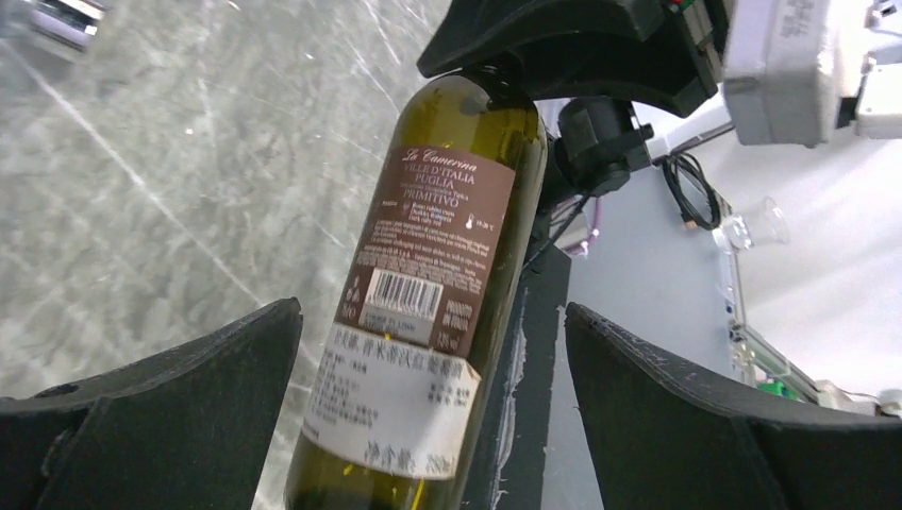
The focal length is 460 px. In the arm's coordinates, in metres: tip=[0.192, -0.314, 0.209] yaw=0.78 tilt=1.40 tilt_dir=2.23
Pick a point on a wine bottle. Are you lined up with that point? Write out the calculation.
Wine bottle: at (396, 406)
Spot straight below the gripper: (394, 330)
Gap right in the image: about 0.007 m
Gap up in the image: about -0.025 m
Image right, in the arm's axes = (cos(yaw), sin(yaw)) = (cos(0.78), sin(0.78)) = (0.711, 0.703)
Image up, in the arm's axes = (-sin(yaw), cos(yaw)) = (-0.703, 0.711)
Move = gap right * image right + gap up * image up = 0.007 * (0.711, 0.703) + (-0.025) * (-0.703, 0.711) = (0.023, -0.013) m
Goal = tip + move = (0.192, -0.314) + (0.023, -0.013) = (0.215, -0.327) m
Distance to move = sqrt(0.023^2 + (-0.013)^2) = 0.026 m
Lined up (within 0.02 m)? 0.026 >= 0.02, so no
